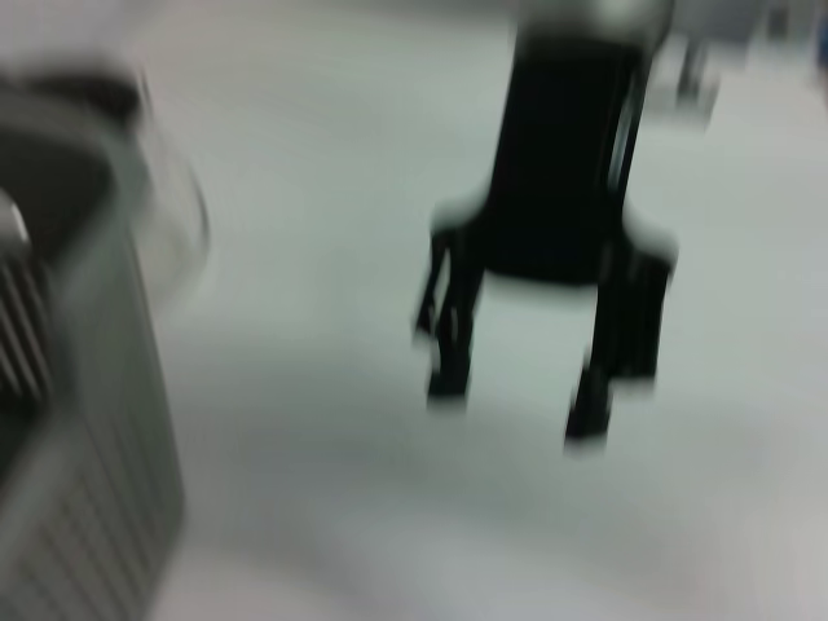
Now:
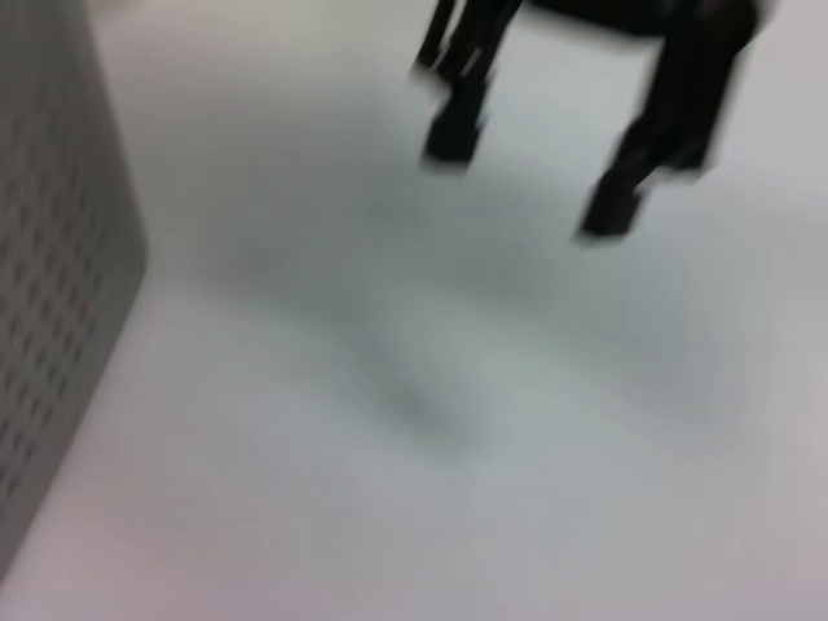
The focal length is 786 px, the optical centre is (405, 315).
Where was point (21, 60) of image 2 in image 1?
[124, 387]
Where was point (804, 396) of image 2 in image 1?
[743, 574]
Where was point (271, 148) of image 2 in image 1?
[284, 408]
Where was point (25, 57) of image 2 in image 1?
[126, 385]
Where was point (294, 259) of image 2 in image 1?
[308, 498]
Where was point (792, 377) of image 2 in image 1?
[730, 558]
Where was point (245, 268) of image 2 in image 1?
[269, 510]
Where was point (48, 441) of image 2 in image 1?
out of view
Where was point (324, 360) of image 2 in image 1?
[339, 582]
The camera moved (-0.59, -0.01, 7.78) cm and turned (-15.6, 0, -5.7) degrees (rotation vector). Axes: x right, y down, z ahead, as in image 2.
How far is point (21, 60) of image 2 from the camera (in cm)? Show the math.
In image 1: (124, 387)
Lens distortion: small
With the camera's turn undone = (124, 387) rotated by (15.6, 0, 5.7) degrees = (124, 142)
Disparity in x = 124 - 21 = 103 px
Pixels from centre = 124 - 405 = -281 px
Depth = (focal length · move right - pixels from centre · move ahead) / disparity = (786 · (-0.59) - (-281) · 7.78) / 103 = (-463.74 - (-2186.18)) / 103 = 1722.44 / 103 = 16.7 cm
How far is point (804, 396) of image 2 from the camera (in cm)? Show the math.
In image 1: (743, 574)
Lens distortion: small
With the camera's turn undone = (743, 574) rotated by (15.6, 0, 5.7) degrees = (709, 382)
Disparity in x = 709 - 804 = -95 px
Pixels from centre = 709 - 405 = 304 px
Depth = (focal length · move right - pixels from centre · move ahead) / disparity = (786 · (-0.59) - 304 · 7.78) / (-95) = (-463.74 - 2365.12) / (-95) = -2828.86 / (-95) = 29.8 cm
